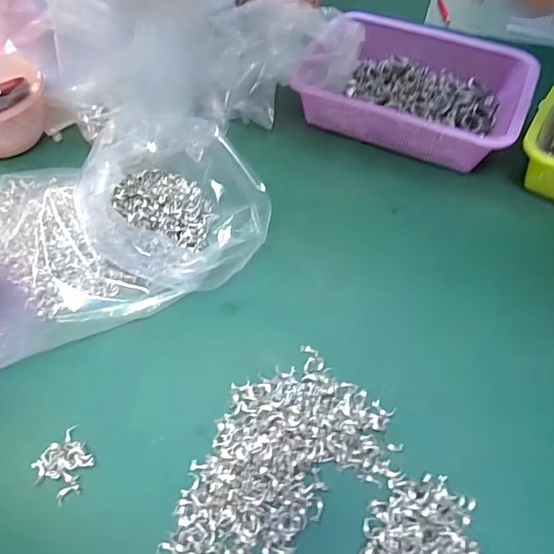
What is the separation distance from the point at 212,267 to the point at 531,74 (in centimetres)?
50.1

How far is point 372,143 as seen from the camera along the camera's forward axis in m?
0.66

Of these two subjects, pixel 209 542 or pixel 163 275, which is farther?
pixel 163 275

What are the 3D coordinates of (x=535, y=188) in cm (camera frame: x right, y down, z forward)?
(33.1, -11.5, 62.4)

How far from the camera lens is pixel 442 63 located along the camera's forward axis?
0.72 m

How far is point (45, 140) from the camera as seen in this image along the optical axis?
2.162 ft

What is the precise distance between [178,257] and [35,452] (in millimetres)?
238

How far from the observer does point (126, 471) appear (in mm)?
411

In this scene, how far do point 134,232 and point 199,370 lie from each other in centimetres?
16.8

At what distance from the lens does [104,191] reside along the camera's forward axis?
427 mm

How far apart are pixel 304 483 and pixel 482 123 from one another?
0.53 m

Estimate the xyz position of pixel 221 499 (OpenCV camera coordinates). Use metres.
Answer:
(-0.048, 0.186, 0.396)

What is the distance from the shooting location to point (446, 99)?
2.217 ft

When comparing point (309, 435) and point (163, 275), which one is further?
point (163, 275)

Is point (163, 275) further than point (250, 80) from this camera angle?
No

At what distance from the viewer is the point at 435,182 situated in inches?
25.47

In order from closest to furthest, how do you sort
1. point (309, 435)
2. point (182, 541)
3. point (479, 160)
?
point (182, 541) → point (309, 435) → point (479, 160)

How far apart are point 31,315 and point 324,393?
320 millimetres

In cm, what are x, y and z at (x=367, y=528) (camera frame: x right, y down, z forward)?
(7.3, 20.5, 39.6)

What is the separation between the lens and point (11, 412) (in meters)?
0.43

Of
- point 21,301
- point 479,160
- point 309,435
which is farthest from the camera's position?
point 479,160

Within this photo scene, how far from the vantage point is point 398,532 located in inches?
15.48

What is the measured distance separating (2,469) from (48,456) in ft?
0.14
